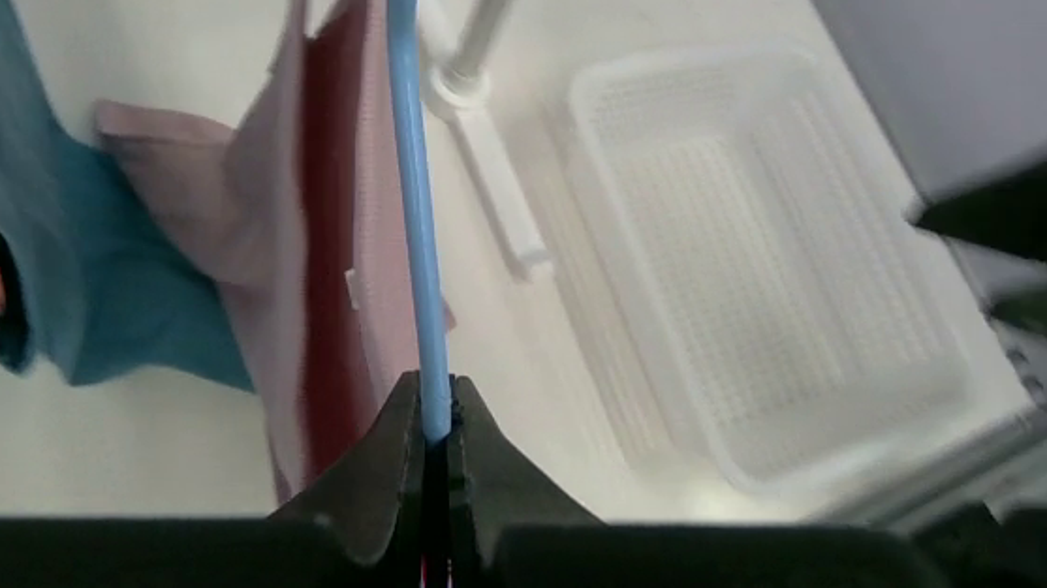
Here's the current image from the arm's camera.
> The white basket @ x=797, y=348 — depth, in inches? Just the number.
25.8
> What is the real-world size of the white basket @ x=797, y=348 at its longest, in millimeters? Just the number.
362
